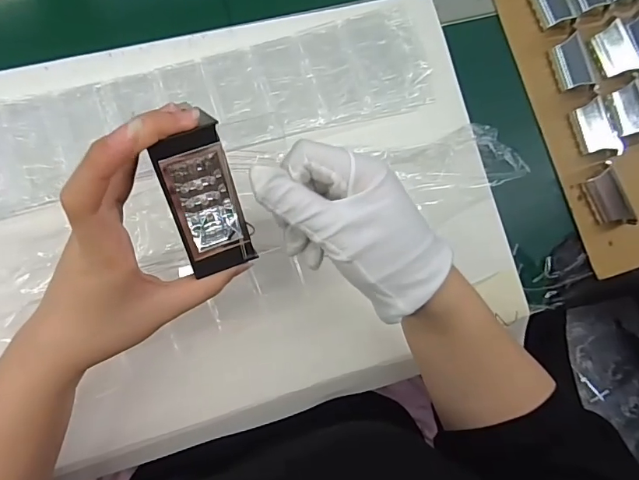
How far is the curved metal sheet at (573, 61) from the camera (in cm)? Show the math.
Edge pixels: (572, 34), (588, 85)
Physical span ≈ 5.2 cm
Span in pixels = √((588 - 572)² + (85 - 34)²) = 53 px
Focal length ≈ 460 px
Depth = focal length × physical span / span in pixels = 460 × 5.2 / 53 = 45.1 cm
